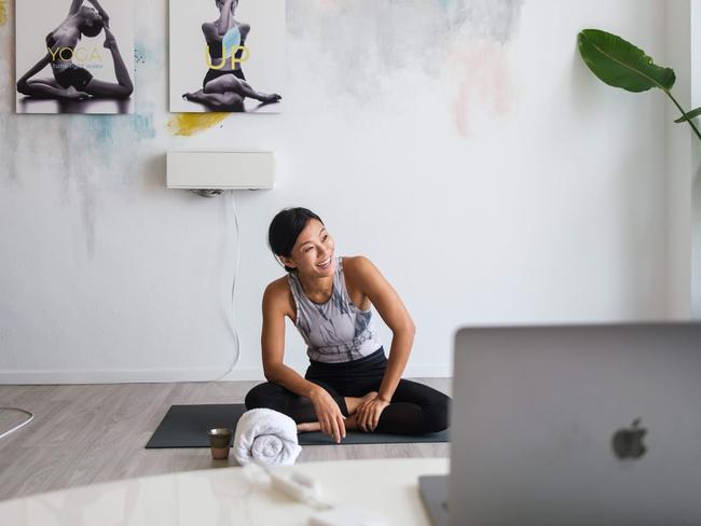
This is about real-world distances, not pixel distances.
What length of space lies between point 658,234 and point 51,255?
2.97 meters

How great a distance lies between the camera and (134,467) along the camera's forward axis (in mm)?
2467

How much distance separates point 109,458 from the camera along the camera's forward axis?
2.57 m

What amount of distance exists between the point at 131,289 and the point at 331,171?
1121 millimetres

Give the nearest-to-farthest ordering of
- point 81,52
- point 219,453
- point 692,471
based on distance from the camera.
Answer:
point 692,471, point 219,453, point 81,52

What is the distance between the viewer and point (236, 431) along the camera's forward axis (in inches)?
95.0

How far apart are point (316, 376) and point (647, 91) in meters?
2.28

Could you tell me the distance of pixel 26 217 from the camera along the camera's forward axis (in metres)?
3.81

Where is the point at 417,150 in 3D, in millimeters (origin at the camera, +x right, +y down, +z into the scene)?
(330, -551, 3918)

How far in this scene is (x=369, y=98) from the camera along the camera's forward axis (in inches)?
153

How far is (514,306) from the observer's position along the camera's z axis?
3982 mm

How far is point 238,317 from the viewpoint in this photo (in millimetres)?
3887

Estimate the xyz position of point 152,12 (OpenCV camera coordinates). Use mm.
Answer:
(-937, -1187, 3793)

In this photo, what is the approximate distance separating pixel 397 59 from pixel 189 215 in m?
1.25

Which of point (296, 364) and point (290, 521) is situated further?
point (296, 364)

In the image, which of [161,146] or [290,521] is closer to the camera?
[290,521]

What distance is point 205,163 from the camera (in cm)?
371

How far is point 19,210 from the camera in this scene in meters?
3.80

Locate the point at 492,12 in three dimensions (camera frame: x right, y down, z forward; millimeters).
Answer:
(689, -1219, 3895)

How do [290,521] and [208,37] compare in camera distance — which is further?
[208,37]

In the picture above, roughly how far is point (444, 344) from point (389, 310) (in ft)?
4.48

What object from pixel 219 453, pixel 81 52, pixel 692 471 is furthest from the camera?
pixel 81 52

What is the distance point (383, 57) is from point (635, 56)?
1159 mm
